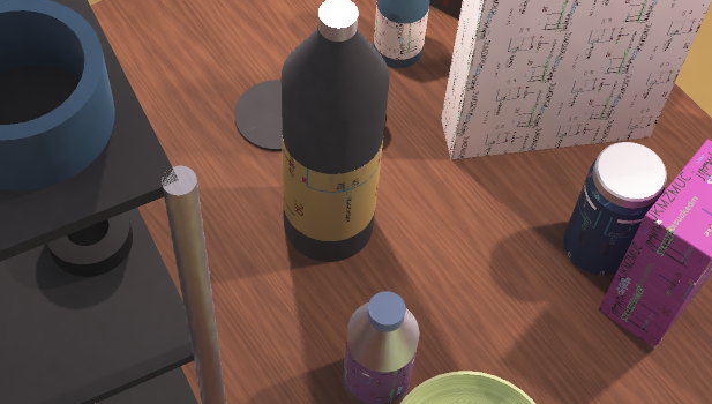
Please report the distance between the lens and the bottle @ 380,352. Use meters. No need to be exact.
0.95 m.
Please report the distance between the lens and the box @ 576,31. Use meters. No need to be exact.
1.04 m.
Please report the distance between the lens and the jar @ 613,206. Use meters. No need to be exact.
1.03 m.
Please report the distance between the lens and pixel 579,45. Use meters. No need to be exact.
1.06 m.
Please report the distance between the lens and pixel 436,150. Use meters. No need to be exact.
1.20 m.
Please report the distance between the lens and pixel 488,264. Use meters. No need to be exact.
1.13 m.
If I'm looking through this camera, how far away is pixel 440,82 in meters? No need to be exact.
1.24 m.
